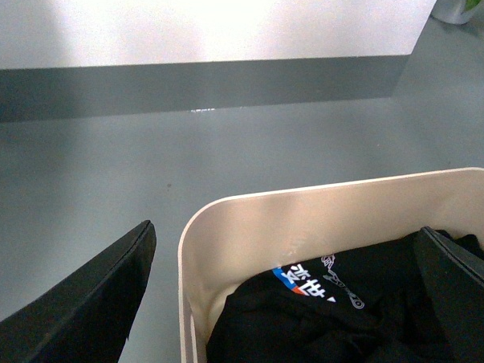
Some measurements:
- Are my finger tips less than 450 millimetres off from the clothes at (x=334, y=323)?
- Yes.
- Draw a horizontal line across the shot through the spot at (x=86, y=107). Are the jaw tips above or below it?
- In the shot, the jaw tips are below the spot at (x=86, y=107).
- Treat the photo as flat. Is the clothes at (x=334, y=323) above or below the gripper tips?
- The clothes at (x=334, y=323) appears below the gripper tips in the photo.
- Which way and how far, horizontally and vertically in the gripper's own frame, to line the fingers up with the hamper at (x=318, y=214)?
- Move 57 millimetres right and 128 millimetres down.
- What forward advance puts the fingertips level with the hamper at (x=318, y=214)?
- Around 185 millimetres forward.
